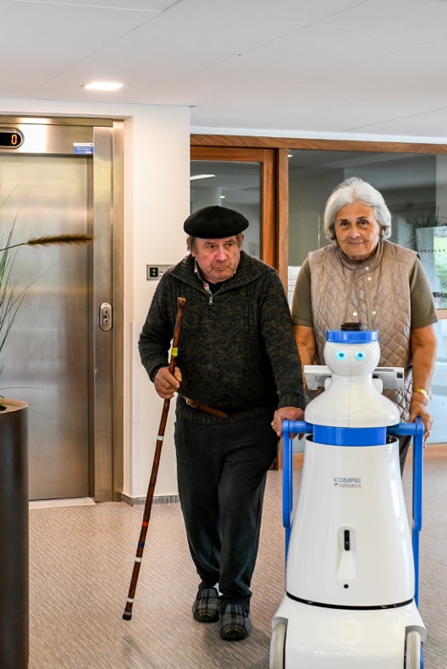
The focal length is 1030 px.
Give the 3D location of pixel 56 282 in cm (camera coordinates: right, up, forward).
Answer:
(-97, 30, 597)

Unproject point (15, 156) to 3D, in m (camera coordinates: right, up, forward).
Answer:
(-1.19, 1.02, 5.86)

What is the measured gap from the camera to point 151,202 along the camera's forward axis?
5879mm

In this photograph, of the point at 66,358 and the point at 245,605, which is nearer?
the point at 245,605

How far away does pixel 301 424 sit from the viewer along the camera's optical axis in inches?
129

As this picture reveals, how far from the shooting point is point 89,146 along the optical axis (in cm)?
592

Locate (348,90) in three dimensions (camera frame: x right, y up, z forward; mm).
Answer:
(649, 1271, 5363)

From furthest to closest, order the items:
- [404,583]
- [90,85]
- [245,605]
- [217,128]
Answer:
[217,128] → [90,85] → [245,605] → [404,583]

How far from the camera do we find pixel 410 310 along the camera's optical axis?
12.2 feet

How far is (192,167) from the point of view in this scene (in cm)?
678

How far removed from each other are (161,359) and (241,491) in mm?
582

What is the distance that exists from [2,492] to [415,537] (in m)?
1.33

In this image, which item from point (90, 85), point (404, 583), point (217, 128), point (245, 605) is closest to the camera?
point (404, 583)

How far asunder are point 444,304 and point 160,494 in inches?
107

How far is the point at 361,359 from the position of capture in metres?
3.20

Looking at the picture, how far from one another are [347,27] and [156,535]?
2648mm

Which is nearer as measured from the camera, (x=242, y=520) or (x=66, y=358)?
(x=242, y=520)

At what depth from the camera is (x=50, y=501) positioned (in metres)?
6.01

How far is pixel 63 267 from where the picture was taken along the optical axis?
19.6 feet

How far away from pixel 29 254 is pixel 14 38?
188cm

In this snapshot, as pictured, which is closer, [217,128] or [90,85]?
[90,85]

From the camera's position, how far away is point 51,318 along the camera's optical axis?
597 cm

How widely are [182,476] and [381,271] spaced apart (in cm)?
106
